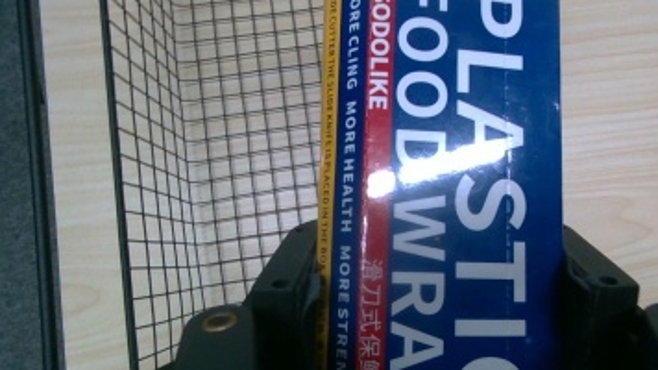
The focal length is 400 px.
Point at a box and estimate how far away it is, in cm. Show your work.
Position in the image: (440, 222)
Edges: (318, 222), (560, 222)
Apparent size = 560 − 318 = 242 px
Actual size ≈ 5.0 cm
Depth = focal length × actual size ÷ apparent size = 400 × 5.0 ÷ 242 = 8.3 cm
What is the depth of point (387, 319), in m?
0.078
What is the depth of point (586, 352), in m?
0.075
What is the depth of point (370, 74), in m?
0.083
